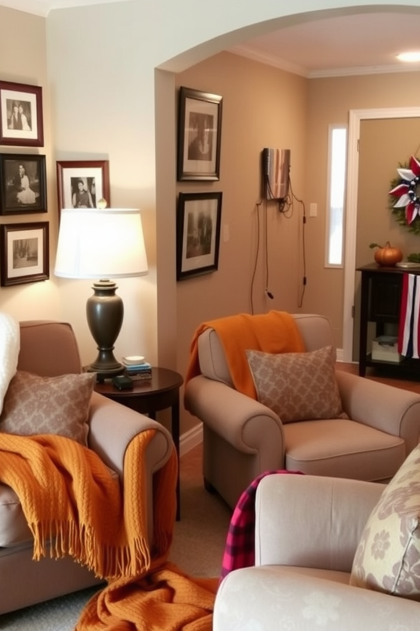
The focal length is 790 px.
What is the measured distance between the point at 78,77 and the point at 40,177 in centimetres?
50

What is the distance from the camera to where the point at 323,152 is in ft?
20.1

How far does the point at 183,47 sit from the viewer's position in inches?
134

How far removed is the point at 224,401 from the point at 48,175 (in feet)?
4.71

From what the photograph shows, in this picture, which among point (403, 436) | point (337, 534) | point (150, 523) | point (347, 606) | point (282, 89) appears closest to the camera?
point (347, 606)

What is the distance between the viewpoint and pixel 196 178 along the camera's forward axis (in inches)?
167

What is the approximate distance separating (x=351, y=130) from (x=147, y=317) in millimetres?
3054

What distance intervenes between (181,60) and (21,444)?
1867mm

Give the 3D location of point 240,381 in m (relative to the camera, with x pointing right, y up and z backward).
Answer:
(0.13, -0.29, -3.45)

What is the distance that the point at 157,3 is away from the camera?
11.3 ft

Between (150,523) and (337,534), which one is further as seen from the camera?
(150,523)

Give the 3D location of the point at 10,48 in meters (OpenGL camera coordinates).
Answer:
(-0.89, 1.20, -3.51)

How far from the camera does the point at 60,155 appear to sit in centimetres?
379

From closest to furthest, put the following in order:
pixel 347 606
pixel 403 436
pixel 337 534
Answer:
pixel 347 606 → pixel 337 534 → pixel 403 436

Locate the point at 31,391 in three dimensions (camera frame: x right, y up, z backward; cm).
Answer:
(-65, -28, -286)

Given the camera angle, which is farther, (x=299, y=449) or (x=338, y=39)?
(x=338, y=39)

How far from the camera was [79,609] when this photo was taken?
8.90 ft

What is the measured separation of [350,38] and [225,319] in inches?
81.7

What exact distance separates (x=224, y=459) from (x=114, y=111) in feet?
5.46

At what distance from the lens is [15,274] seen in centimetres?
361

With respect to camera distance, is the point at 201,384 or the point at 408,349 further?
the point at 408,349

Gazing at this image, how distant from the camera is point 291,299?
6.09 meters

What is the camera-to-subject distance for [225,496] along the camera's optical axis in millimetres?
3471
